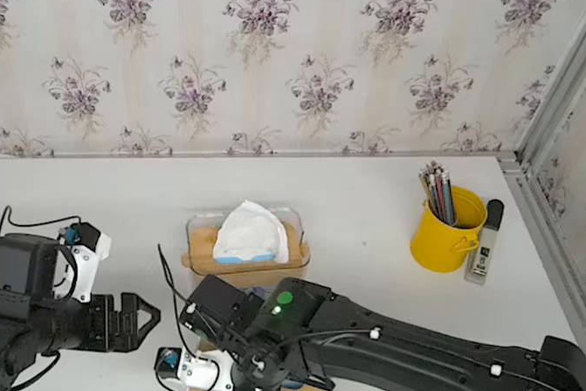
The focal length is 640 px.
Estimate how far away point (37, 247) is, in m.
0.641
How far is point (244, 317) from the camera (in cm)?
64.6
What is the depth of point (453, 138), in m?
1.257
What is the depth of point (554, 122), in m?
1.189
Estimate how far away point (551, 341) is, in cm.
48.8
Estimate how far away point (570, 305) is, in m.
1.050
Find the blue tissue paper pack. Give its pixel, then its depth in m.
(249, 234), 0.984 m
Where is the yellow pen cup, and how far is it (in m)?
(438, 247), 1.003 m
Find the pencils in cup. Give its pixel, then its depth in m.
(436, 182), 0.970 m
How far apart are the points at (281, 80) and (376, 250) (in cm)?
35.0
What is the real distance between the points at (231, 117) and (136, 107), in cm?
18.1
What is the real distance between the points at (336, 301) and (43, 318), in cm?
30.5
